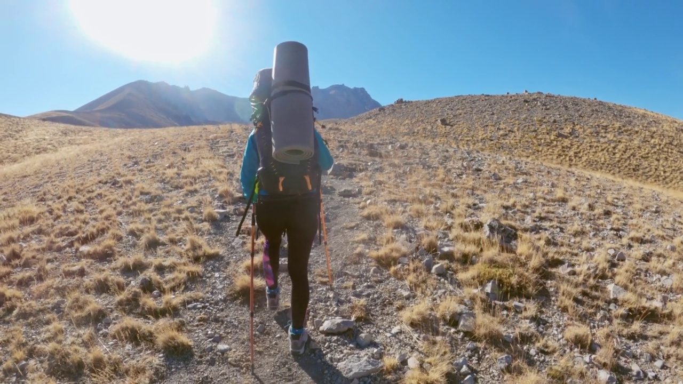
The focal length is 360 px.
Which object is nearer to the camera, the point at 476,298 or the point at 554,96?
the point at 476,298

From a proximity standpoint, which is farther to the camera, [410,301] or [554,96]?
[554,96]

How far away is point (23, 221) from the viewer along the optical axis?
29.0 ft

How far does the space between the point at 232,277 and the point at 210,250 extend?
105cm

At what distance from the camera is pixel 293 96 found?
3346 mm

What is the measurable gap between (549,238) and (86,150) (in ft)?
75.6

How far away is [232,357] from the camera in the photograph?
4.09 m

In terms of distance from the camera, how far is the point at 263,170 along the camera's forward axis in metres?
3.36

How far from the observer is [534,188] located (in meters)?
11.4

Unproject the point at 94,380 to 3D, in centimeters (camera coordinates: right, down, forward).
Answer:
(-259, 197, 377)

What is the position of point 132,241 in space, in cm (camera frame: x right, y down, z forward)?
(-412, 97, 710)

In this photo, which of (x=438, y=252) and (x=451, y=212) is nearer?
(x=438, y=252)

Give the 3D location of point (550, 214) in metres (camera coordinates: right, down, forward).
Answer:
(5.21, 0.55, 8.97)

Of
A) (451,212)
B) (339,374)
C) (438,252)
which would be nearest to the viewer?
(339,374)

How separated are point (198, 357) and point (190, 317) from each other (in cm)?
83

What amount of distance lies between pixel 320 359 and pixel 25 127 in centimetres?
5072

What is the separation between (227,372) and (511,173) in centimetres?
1252

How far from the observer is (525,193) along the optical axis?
1078 cm

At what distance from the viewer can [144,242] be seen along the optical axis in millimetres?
6898

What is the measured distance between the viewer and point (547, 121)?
3762cm

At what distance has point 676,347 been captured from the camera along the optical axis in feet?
14.0

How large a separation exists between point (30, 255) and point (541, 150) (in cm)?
3406

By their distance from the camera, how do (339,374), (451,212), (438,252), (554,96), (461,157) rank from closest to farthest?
(339,374) < (438,252) < (451,212) < (461,157) < (554,96)
